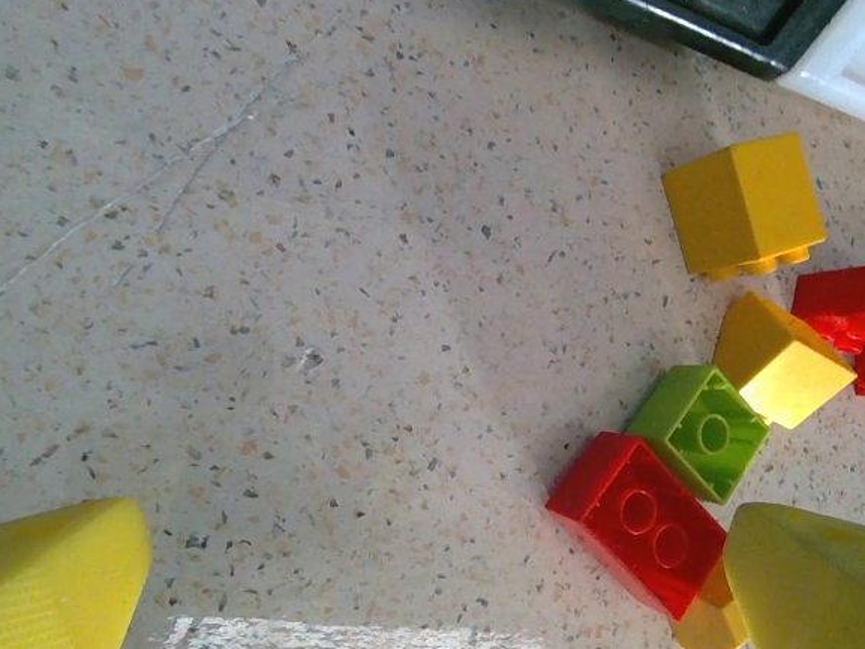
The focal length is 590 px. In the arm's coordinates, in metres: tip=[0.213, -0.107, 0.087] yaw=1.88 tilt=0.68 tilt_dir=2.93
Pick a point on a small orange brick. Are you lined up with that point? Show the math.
Small orange brick: at (709, 637)
Where the gripper would land, going straight down: (335, 464)
Error right in the picture ≈ 0.112 m
Error up in the picture ≈ -0.056 m
Picture right, in the arm's axes = (cos(yaw), sin(yaw)) = (cos(1.88), sin(1.88)) = (-0.304, 0.953)
Picture up, in the arm's axes = (-sin(yaw), cos(yaw)) = (-0.953, -0.304)
Move = error right × picture right + error up × picture up = 0.112 × (-0.304, 0.953) + (-0.056) × (-0.953, -0.304) = (0.019, 0.124) m
New position = tip + move = (0.213, -0.107) + (0.019, 0.124) = (0.232, 0.017) m
Length of the move = √(0.019² + 0.124²) = 0.125 m
Lined up (within 0.02 m)? 0.125 ≥ 0.02, so no
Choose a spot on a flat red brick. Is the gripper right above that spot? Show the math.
Flat red brick: at (639, 505)
Where the gripper would land, going straight down: (335, 464)
Error right in the picture ≈ 0.086 m
Error up in the picture ≈ -0.013 m
Picture right, in the arm's axes = (cos(yaw), sin(yaw)) = (cos(1.88), sin(1.88)) = (-0.304, 0.953)
Picture up, in the arm's axes = (-sin(yaw), cos(yaw)) = (-0.953, -0.304)
Move = error right × picture right + error up × picture up = 0.086 × (-0.304, 0.953) + (-0.013) × (-0.953, -0.304) = (-0.014, 0.086) m
New position = tip + move = (0.213, -0.107) + (-0.014, 0.086) = (0.199, -0.021) m
Length of the move = √((-0.014)² + 0.086²) = 0.087 m
Lined up (within 0.02 m)? 0.087 ≥ 0.02, so no
